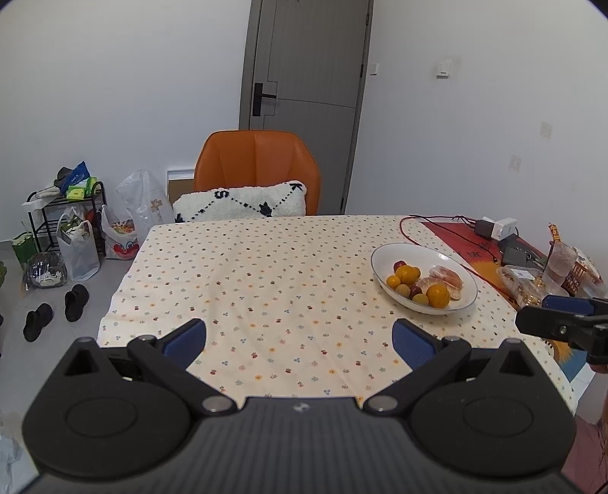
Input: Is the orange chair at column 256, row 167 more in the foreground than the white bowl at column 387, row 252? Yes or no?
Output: no
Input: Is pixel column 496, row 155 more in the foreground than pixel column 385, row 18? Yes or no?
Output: yes
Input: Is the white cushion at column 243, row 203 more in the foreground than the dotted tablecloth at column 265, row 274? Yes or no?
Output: no
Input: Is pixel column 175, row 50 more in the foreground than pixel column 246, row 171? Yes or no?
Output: no
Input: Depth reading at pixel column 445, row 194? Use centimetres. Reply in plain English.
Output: I'd estimate 123.8 cm.
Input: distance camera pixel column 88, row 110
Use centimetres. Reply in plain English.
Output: The depth is 132.7 cm.
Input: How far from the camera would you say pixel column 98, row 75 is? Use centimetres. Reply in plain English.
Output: It's roughly 122.9 cm from the lens.
